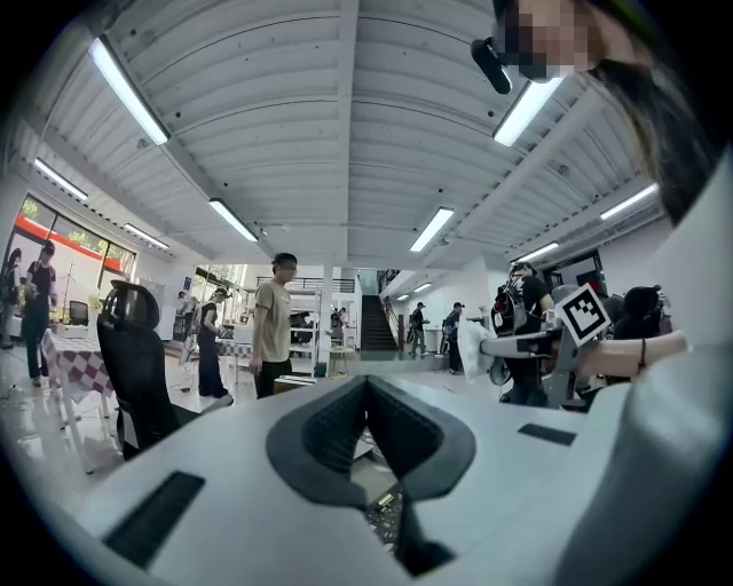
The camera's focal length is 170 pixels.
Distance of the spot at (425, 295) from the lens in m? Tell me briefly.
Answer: The camera is 5.21 m from the spot at (425, 295).
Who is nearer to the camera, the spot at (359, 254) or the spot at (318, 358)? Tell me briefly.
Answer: The spot at (318, 358) is closer.
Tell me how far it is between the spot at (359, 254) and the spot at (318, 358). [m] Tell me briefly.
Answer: Around 2.57 m, point to point.
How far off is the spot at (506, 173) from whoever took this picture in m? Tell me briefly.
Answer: Its depth is about 1.58 m.
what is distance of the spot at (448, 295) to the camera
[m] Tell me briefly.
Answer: The spot at (448, 295) sits about 4.62 m away.
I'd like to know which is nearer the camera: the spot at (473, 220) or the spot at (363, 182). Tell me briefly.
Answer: Looks like the spot at (363, 182).
